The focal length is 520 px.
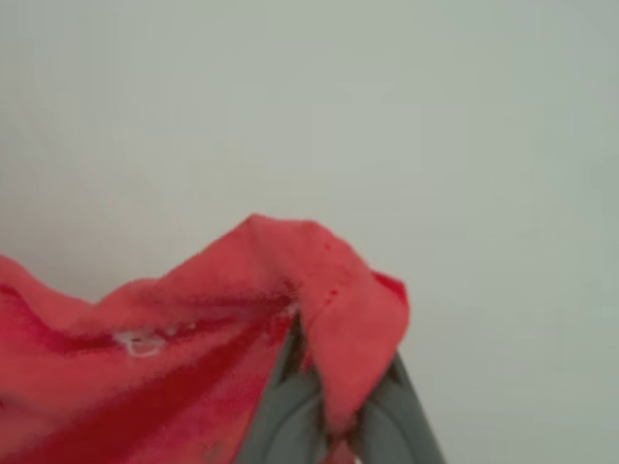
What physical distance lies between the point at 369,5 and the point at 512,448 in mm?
302

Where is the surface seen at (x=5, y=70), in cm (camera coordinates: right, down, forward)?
(-22.0, -11.6, 38.9)

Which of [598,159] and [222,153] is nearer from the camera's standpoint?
[598,159]

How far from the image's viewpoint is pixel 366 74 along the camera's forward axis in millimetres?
322

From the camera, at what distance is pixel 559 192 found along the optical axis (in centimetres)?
30.4

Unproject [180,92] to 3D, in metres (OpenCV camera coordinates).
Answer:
(-0.086, -0.093, 0.358)

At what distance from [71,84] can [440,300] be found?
0.976ft

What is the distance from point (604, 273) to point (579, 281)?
0.049ft

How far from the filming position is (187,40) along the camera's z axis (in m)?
0.350

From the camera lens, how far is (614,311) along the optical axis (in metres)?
0.306

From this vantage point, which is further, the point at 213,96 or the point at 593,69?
the point at 213,96

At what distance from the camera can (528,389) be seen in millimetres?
328

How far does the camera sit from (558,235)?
30.8 cm

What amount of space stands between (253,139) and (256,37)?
0.062m

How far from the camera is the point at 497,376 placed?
1.088 ft

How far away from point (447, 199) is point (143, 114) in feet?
0.704

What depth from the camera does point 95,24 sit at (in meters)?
0.365

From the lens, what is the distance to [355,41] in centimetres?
32.1

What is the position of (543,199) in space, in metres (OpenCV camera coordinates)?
(0.141, -0.019, 0.307)

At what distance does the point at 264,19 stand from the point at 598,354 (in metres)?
0.298
